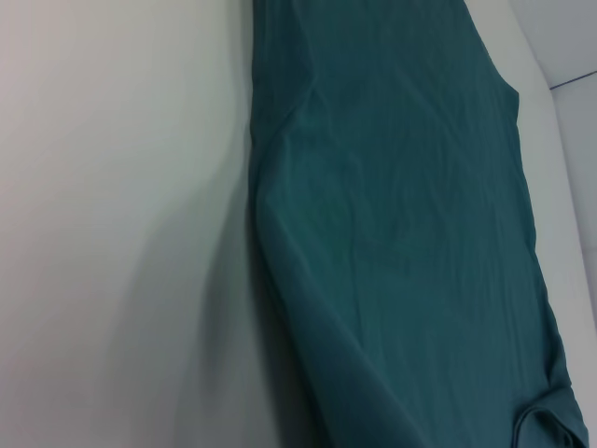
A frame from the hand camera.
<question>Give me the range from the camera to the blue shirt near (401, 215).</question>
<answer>The blue shirt near (401, 215) has a depth from the camera of 38 centimeters.</answer>
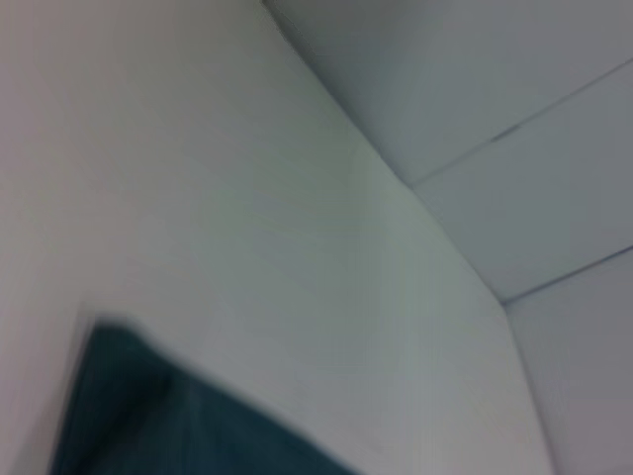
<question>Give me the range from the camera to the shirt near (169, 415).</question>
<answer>The shirt near (169, 415) has a depth from the camera of 31 centimeters.</answer>
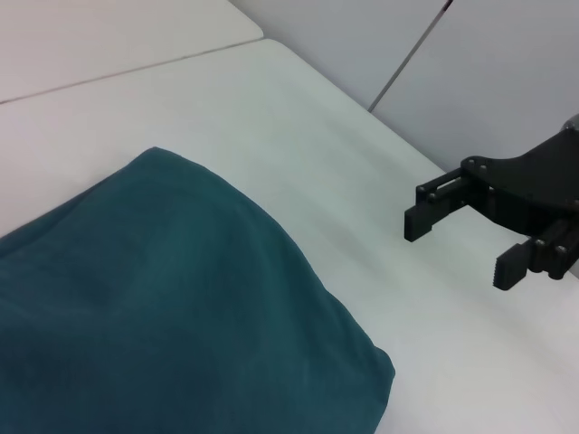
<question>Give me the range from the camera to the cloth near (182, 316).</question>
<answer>The cloth near (182, 316) has a depth from the camera of 35 centimeters.</answer>
